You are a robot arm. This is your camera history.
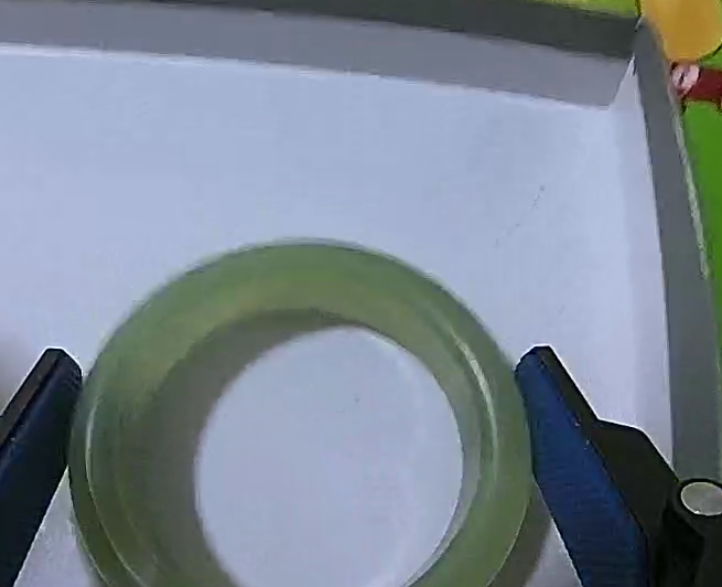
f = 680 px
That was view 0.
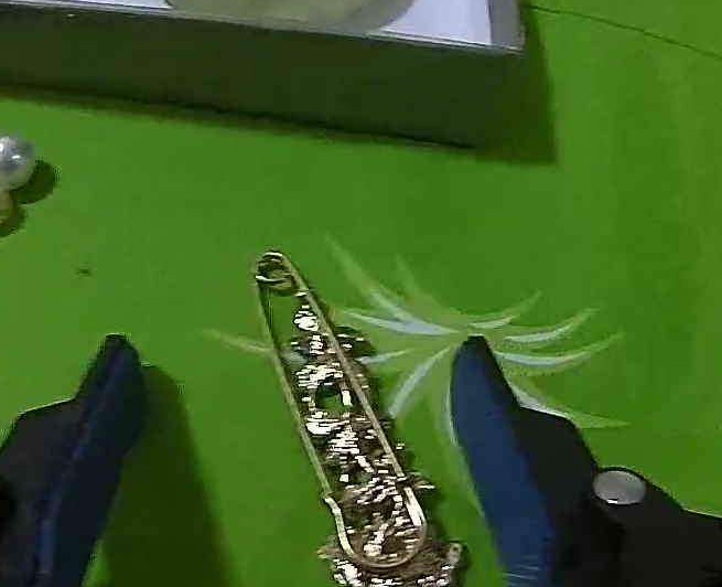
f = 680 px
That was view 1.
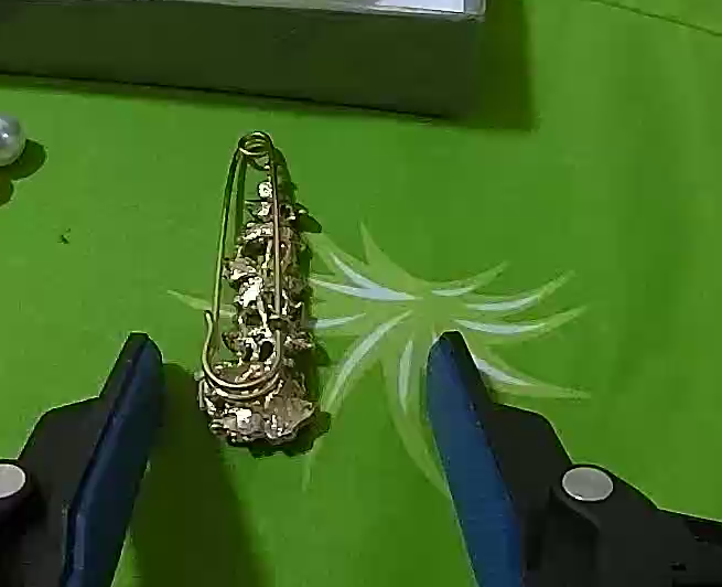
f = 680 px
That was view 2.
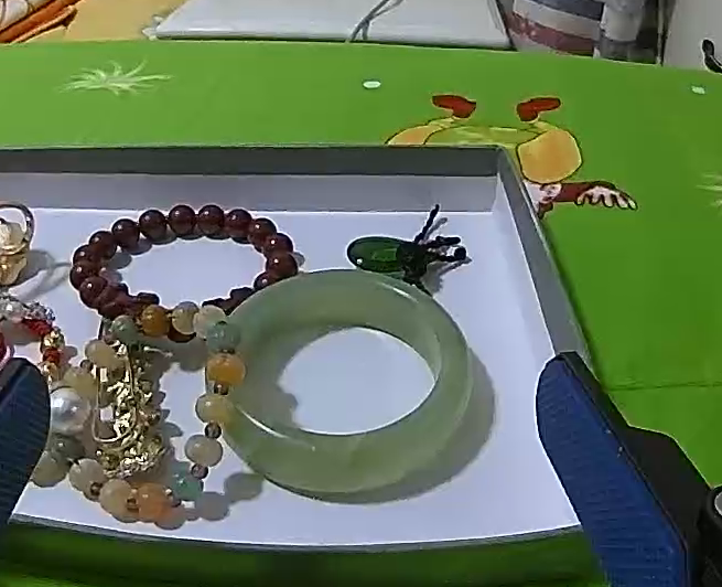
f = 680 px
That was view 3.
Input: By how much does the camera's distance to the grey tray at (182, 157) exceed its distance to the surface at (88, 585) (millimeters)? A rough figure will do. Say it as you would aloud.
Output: one hundred fourteen millimetres
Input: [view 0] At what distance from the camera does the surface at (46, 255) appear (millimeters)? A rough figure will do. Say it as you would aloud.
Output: one hundred forty-two millimetres
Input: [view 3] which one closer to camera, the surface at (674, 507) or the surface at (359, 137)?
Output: the surface at (674, 507)
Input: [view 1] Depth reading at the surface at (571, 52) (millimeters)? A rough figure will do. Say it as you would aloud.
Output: one hundred ninety-seven millimetres
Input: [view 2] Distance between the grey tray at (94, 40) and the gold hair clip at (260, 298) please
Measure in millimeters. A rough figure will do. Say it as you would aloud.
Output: eighty-three millimetres
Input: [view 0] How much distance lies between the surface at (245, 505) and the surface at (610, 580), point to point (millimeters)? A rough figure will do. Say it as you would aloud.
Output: sixty-eight millimetres
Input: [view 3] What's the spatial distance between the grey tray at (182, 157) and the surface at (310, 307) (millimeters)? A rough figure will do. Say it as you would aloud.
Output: ninety-six millimetres
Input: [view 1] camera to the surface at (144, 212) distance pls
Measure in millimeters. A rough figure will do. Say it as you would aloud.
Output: one hundred forty-six millimetres
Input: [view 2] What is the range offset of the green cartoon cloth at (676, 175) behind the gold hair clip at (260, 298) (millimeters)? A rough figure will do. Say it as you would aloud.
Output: thirty-one millimetres
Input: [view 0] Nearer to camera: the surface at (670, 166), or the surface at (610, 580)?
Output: the surface at (610, 580)
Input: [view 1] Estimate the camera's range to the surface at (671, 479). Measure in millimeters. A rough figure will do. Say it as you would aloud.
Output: one hundred thirty-one millimetres
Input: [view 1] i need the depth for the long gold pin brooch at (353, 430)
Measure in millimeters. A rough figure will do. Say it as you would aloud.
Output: one hundred twenty-eight millimetres
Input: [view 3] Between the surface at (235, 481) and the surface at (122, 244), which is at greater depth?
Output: the surface at (122, 244)
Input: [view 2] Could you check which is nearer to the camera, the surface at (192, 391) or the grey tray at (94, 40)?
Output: the surface at (192, 391)
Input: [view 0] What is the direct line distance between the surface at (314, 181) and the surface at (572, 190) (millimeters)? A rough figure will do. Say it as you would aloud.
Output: sixty-two millimetres
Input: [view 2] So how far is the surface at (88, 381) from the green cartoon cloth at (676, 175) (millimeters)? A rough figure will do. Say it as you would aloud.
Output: one hundred fifty-one millimetres
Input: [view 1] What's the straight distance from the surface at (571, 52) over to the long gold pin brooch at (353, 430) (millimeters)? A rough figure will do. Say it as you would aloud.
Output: one hundred thirty-nine millimetres
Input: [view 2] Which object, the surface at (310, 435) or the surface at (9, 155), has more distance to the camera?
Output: the surface at (9, 155)
